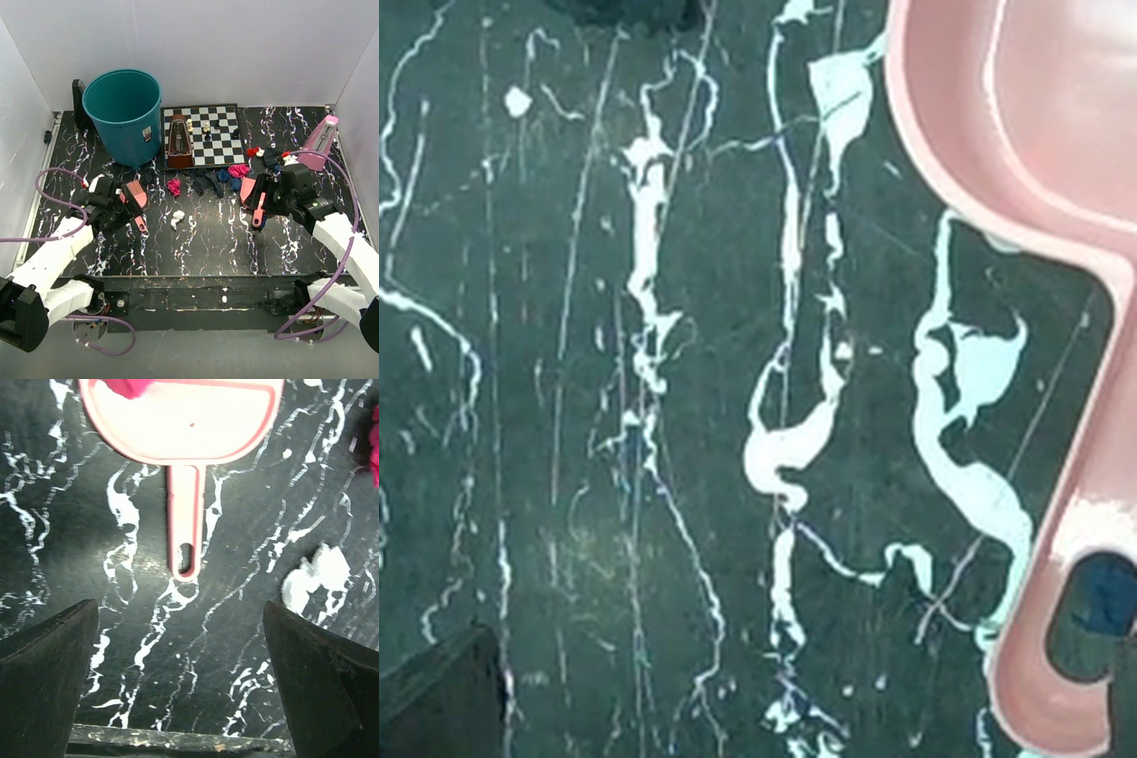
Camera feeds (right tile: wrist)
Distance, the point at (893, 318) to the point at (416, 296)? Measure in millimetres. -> roughly 124 millimetres
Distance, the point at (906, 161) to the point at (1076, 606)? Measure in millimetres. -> roughly 98 millimetres
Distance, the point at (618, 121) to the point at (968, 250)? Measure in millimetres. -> roughly 85 millimetres
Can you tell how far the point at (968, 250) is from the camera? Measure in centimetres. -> roughly 25.6 centimetres
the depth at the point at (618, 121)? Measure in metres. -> roughly 0.290 metres
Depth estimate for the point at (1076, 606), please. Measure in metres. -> roughly 0.213 metres
